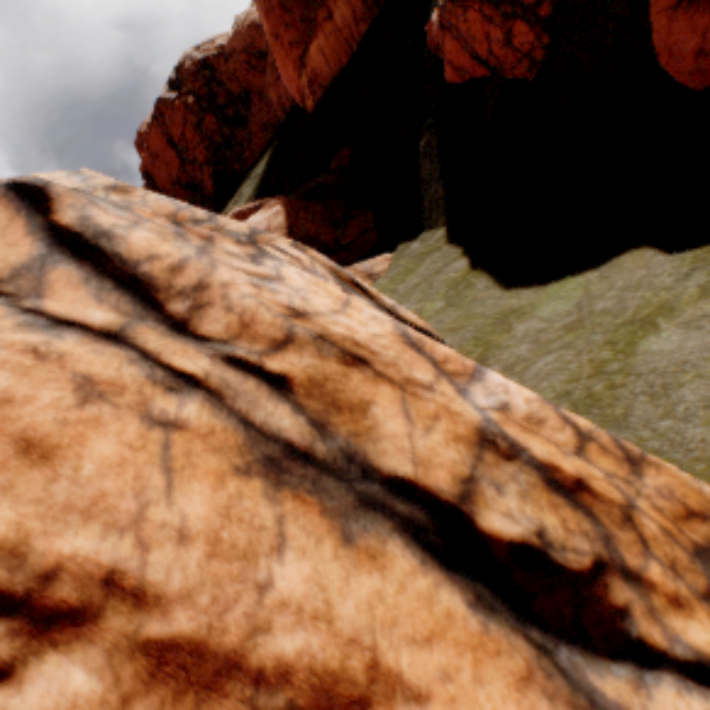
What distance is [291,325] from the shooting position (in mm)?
7239

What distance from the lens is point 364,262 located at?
73.9 feet

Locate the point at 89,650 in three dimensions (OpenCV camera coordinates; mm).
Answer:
(-1485, 1611, 4301)

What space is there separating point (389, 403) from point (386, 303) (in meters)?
3.49

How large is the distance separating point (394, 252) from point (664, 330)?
12.4 m

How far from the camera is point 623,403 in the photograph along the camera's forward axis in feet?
35.6

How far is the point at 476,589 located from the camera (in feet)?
20.1

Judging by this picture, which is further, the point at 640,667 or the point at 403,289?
the point at 403,289

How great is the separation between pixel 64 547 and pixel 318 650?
5.59ft

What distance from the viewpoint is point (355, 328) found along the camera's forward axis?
802cm

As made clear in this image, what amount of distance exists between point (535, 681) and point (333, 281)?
5123 mm

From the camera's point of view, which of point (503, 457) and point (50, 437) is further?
point (503, 457)

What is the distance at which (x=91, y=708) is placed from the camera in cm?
409

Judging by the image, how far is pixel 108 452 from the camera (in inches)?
205

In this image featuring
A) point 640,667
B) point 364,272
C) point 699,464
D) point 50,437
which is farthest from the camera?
point 364,272

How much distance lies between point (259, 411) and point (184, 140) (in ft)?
170

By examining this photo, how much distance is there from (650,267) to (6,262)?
10863 millimetres

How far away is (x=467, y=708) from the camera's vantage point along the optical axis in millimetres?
5380

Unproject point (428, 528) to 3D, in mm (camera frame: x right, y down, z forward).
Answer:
(515, 1294, 6306)

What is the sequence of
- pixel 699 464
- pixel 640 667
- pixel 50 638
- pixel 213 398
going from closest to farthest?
pixel 50 638 < pixel 213 398 < pixel 640 667 < pixel 699 464

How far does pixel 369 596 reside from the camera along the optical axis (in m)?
5.57

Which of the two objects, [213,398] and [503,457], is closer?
[213,398]

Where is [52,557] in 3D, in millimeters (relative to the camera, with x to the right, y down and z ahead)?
(-1799, 1180, 4518)
